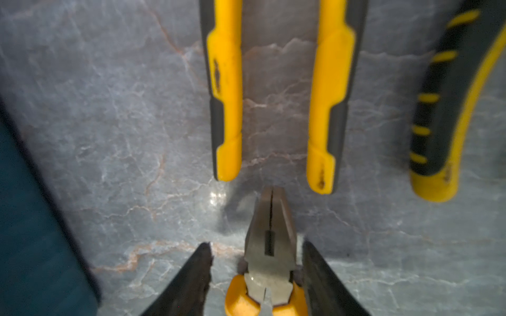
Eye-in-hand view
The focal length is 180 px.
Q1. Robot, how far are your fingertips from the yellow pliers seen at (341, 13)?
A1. 10.1 cm, roughly.

